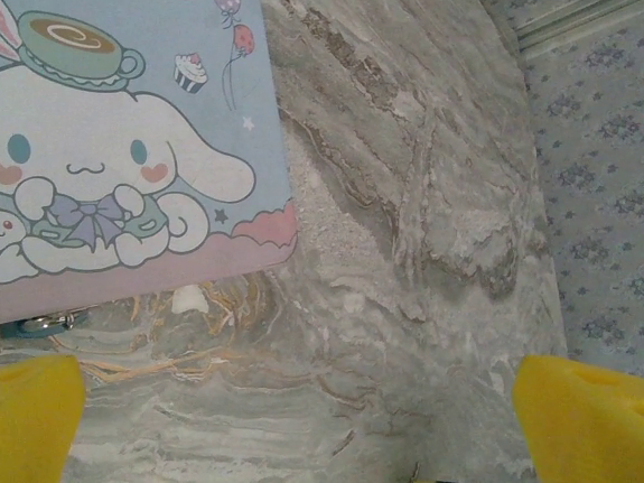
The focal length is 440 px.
The camera's distance to the pastel blue-and-pink rectangular tin at column 94, row 113 comes out to 13.6 centimetres.
In the wrist camera view, aligning the jaws with the pastel blue-and-pink rectangular tin at column 94, row 113 takes a move of 6.3 centimetres to the left and 4.1 centimetres up.
